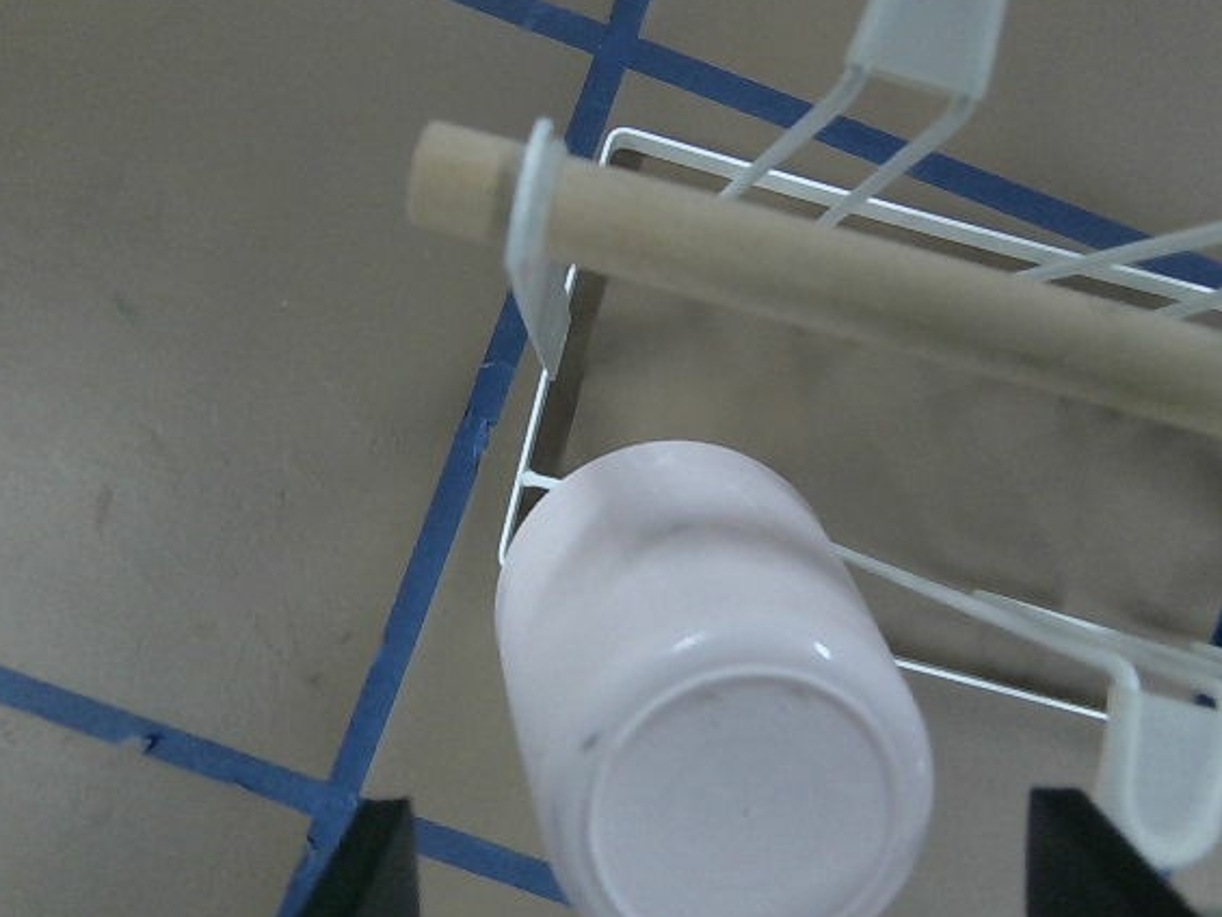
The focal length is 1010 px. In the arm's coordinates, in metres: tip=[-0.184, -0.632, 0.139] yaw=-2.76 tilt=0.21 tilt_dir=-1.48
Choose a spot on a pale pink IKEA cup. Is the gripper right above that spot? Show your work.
Pale pink IKEA cup: at (710, 803)
Spot straight below the gripper: (714, 816)
Offset right in the picture ≈ -0.003 m
Offset up in the picture ≈ 0.008 m
Picture right, in the arm's axes = (cos(yaw), sin(yaw)) = (cos(-2.76), sin(-2.76)) = (-0.928, -0.372)
Picture up, in the arm's axes = (-sin(yaw), cos(yaw)) = (0.372, -0.928)
Move = offset right × picture right + offset up × picture up = -0.003 × (-0.928, -0.372) + 0.008 × (0.372, -0.928) = (0.006, -0.006) m
Goal = tip + move = (-0.184, -0.632) + (0.006, -0.006) = (-0.178, -0.638) m
Distance to move = √(0.006² + (-0.006)²) = 0.008 m
Lined up (within 0.02 m)? 0.008 < 0.02, so yes
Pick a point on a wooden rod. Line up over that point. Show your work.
Wooden rod: at (915, 293)
Spot straight below the gripper: (714, 816)
Offset right in the picture ≈ 0.022 m
Offset up in the picture ≈ 0.074 m
Picture right, in the arm's axes = (cos(yaw), sin(yaw)) = (cos(-2.76), sin(-2.76)) = (-0.928, -0.372)
Picture up, in the arm's axes = (-sin(yaw), cos(yaw)) = (0.372, -0.928)
Move = offset right × picture right + offset up × picture up = 0.022 × (-0.928, -0.372) + 0.074 × (0.372, -0.928) = (0.007, -0.077) m
Goal = tip + move = (-0.184, -0.632) + (0.007, -0.077) = (-0.177, -0.709) m
Distance to move = √(0.007² + (-0.077)²) = 0.077 m
Lined up before the move (within 0.02 m)? 0.077 ≥ 0.02, so no
